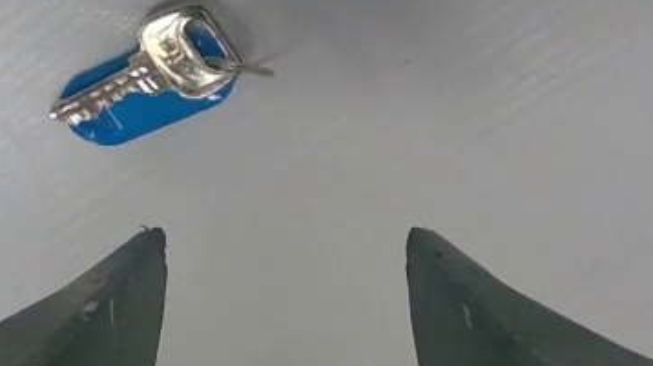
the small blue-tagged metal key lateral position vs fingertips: left by 1.0in
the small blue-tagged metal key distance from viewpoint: 7.0in
